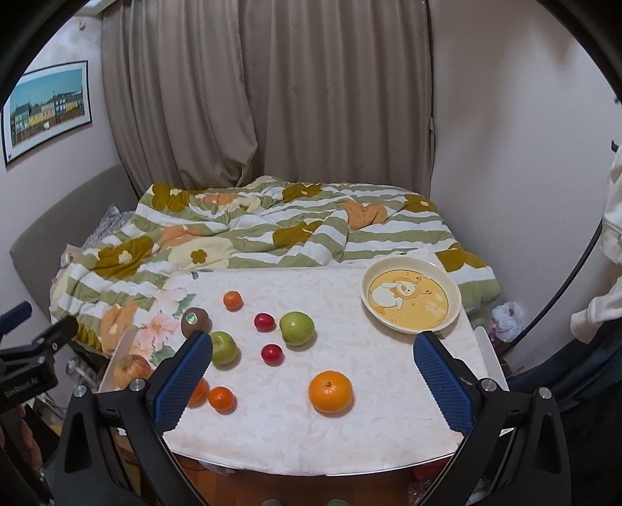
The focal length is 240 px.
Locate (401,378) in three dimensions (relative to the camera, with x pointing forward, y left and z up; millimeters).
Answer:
(315, -137, -170)

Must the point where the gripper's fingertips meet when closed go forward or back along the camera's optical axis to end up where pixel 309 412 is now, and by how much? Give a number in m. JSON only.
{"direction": "forward", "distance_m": 0.156}

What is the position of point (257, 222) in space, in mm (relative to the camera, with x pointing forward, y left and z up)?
(1015, 237, 188)

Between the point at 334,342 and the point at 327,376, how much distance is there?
3.66 inches

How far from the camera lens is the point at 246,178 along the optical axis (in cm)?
146.1

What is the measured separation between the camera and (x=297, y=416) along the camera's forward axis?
0.281 meters

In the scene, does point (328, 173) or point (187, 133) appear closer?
point (187, 133)

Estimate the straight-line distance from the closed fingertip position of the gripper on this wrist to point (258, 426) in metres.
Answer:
0.242

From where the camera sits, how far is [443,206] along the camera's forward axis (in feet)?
4.017

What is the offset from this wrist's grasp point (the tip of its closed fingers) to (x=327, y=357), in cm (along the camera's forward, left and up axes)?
(22.7, -2.4, -10.7)

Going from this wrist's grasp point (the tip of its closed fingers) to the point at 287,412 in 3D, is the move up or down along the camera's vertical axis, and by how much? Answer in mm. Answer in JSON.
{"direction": "down", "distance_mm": 167}

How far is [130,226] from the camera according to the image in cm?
97.5

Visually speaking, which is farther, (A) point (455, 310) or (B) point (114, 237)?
(B) point (114, 237)

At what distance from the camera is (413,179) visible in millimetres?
1476

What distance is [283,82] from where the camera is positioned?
1.095 m

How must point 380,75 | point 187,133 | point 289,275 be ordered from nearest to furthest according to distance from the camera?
point 289,275
point 380,75
point 187,133

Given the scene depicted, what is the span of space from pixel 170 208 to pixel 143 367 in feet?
3.289

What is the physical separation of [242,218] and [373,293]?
0.783m

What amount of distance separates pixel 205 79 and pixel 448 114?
1.387m

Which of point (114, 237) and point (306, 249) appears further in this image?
point (114, 237)

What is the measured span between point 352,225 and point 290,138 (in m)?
0.793

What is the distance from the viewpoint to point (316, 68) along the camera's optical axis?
1.039m

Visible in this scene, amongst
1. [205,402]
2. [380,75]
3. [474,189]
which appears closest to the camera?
[205,402]

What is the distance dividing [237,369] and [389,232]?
2.714 ft

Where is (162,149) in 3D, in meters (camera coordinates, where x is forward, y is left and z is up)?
(1.233, 0.999, 0.782)

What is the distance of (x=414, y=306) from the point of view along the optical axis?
1.363ft

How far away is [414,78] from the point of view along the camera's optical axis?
1.019 m
